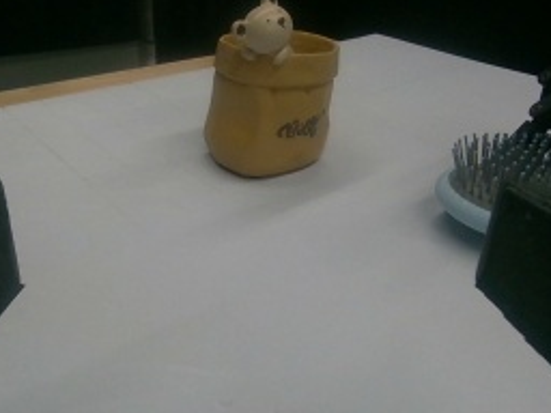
Operator: What is the direct line distance between the spot at 97,106 and the spot at 190,353? Answer in meters.
Robot: 0.282 m
Operator: Compare the depth of the spot at 147,37 and the spot at 386,44; which is closer to the camera?
Robot: the spot at 386,44
Operator: Does the spot at 431,401 sit beyond the 0.092 m mark from the camera? Return a boolean.
Robot: true
Operator: Any idea how far the spot at 313,112 is from the spot at 186,18? Answer in meters.
Robot: 1.868 m
Operator: How much farther from the viewer is the spot at 186,18 than the spot at 313,112? Answer in meters.
Robot: 1.668 m
Operator: camera to the spot at 97,106 distance pls
Answer in meters.
Robot: 0.389 m
Operator: Tell me how far it is between the spot at 431,401 and the spot at 147,37. Answer in meters.
Robot: 1.794 m
Operator: Has the spot at 190,353 got more than 0.081 m of space between it and the camera? Return a boolean.
Robot: true
